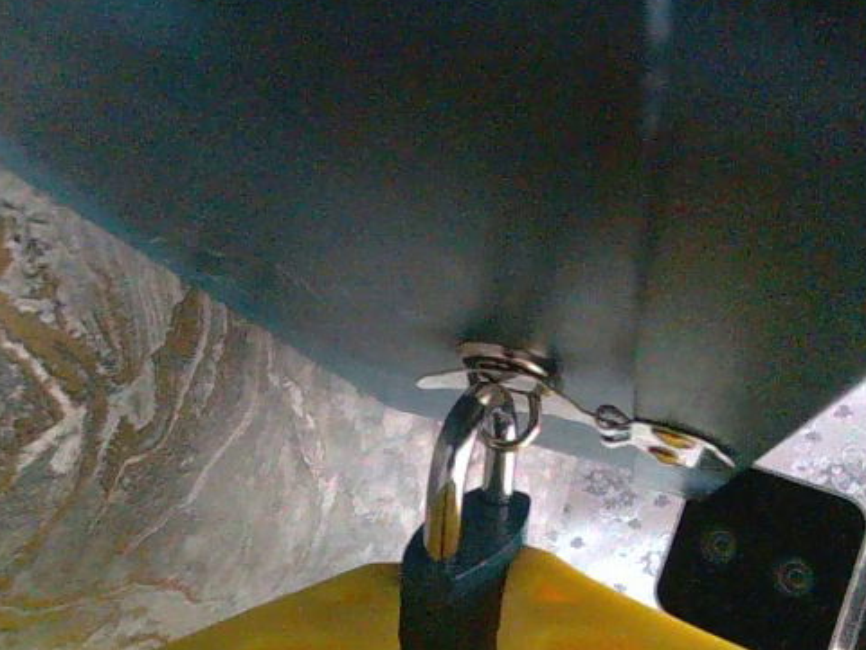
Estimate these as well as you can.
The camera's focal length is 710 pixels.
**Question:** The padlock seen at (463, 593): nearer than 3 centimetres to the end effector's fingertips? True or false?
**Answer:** True.

